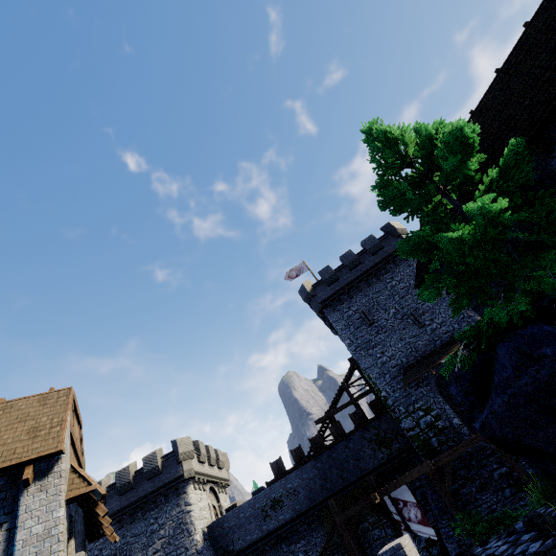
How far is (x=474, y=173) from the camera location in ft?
24.5

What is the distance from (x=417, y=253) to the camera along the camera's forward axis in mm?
7876

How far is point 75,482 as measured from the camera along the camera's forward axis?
9.20 metres

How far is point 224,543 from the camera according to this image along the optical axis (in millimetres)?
24482

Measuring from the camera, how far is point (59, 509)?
8256 mm

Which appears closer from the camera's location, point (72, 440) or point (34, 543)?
point (34, 543)

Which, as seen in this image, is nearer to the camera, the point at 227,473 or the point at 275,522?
the point at 275,522

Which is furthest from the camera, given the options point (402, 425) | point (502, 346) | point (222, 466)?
point (222, 466)

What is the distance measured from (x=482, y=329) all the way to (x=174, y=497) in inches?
1134

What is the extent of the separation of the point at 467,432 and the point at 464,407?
1678 cm

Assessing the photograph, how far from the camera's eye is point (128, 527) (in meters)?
25.2

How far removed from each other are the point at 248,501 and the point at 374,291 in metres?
20.4

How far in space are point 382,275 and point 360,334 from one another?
19.2 ft

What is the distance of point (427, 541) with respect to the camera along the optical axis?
68.6 ft

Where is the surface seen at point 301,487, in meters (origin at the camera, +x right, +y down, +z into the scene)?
(1.86, 16.46, 24.53)

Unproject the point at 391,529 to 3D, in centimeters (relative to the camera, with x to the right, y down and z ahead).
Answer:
(792, 1751, 2182)

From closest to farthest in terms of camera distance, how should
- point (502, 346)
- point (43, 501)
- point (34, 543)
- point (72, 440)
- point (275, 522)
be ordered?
point (502, 346) → point (34, 543) → point (43, 501) → point (72, 440) → point (275, 522)

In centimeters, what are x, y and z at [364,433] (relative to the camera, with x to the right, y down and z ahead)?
(694, 1242, 2483)

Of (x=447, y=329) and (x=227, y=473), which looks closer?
(x=447, y=329)

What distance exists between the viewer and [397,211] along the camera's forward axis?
791 centimetres

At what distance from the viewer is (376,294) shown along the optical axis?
27.7 meters

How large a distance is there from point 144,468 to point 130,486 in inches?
63.2

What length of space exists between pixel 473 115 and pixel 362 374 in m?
23.0
